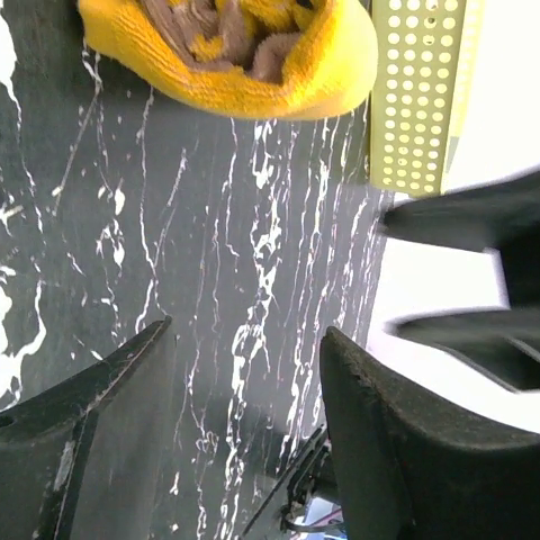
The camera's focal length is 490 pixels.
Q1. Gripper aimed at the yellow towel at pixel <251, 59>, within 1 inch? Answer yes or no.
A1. No

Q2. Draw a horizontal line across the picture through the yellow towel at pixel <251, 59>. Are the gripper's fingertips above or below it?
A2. Below

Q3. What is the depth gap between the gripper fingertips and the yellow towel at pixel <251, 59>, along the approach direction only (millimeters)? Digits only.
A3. 58

